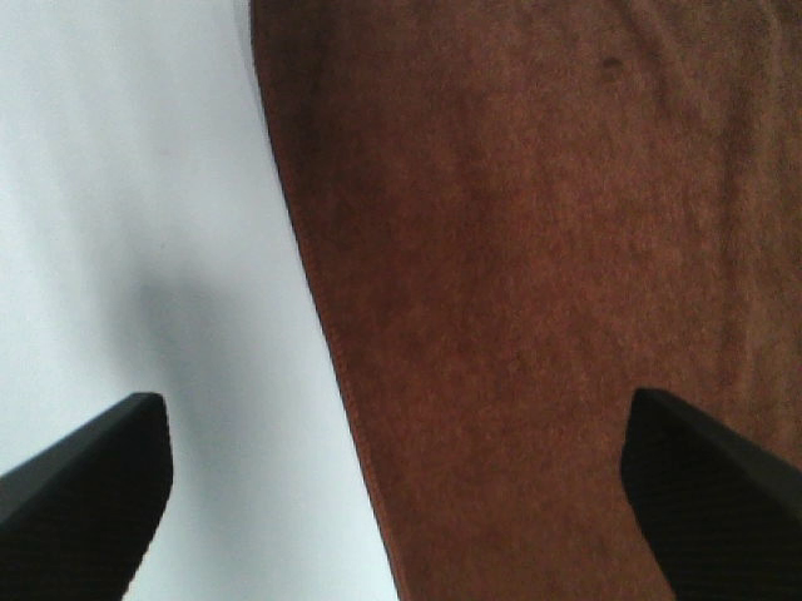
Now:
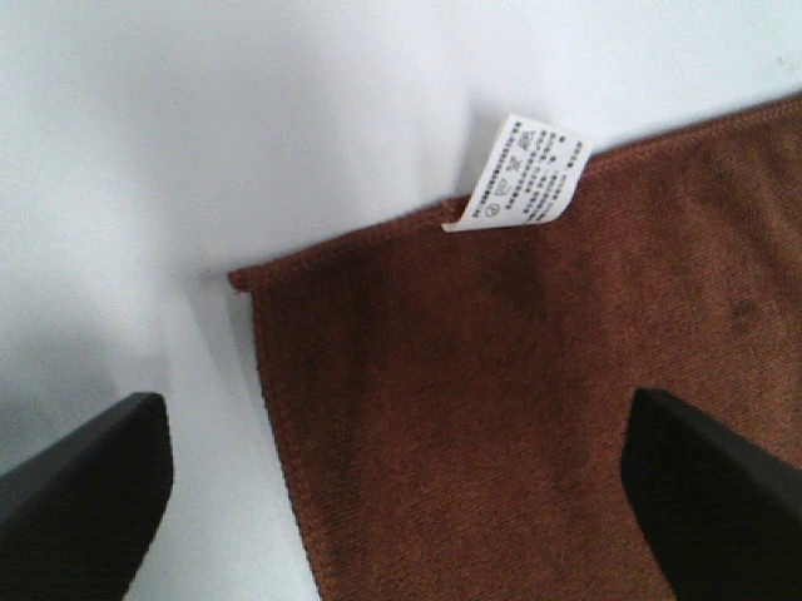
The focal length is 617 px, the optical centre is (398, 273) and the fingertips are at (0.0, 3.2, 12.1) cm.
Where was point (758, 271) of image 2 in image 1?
[623, 34]
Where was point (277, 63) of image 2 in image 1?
out of view
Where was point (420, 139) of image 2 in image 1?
out of view
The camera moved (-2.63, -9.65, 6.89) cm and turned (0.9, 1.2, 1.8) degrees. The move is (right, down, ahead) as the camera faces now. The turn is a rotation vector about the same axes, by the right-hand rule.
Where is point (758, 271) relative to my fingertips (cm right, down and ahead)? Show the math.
In image 1: (623, 34)
Lens distortion: small
With the camera's turn undone = (623, 34) rotated by (-0.9, -1.2, -1.8) degrees = (600, 40)
Disparity in y = 40 - 271 = -231 px
Pixels from centre = 40 - 273 = -233 px
Depth = (focal length × move down - pixels from centre × move ahead) / disparity = (617 × (-9.65) - (-233) × 6.89) / (-231) = (-5954.05 - (-1605.37)) / (-231) = -4348.68 / (-231) = 18.8 cm
Right of the camera ≈ 10.8 cm
Down from the camera ≈ -0.1 cm
From the fingertips = (right, down, depth) - fingertips = (10.8, -0.1, 18.8) - (0.0, 3.2, 12.1) = (10.8, -3.3, 6.7) cm
Between the fingers? no
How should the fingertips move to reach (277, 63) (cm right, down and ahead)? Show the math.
In image 1: out of view, so can't triangulate
Depth ≈ 14.9 cm
Right of the camera = (x - centre x) × depth / focal length = (277 - 398) × 14.9 / 617 = -2.9 cm
Down from the camera = (y - centre y) × depth / focal length = (63 - 273) × 14.9 / 617 = -5.1 cm
From the fingertips = (right, down, depth) - fingertips = (-2.9, -5.1, 14.9) - (0.0, 3.2, 12.1) = (-2.9, -8.3, 2.8) cm
Between the fingers? no
